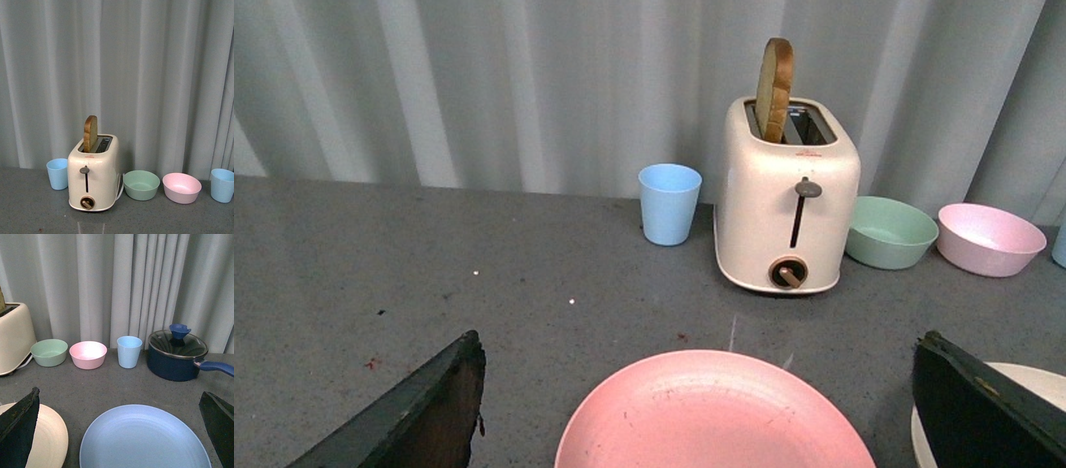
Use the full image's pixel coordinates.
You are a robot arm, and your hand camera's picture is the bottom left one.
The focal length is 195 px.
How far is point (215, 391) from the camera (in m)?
0.51
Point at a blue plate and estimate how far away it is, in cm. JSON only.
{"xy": [143, 439], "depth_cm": 38.4}
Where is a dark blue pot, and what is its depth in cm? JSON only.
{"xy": [178, 355], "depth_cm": 50.9}
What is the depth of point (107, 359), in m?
0.65
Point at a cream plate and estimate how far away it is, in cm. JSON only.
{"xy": [50, 434], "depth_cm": 38.2}
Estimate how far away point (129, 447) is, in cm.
36.9
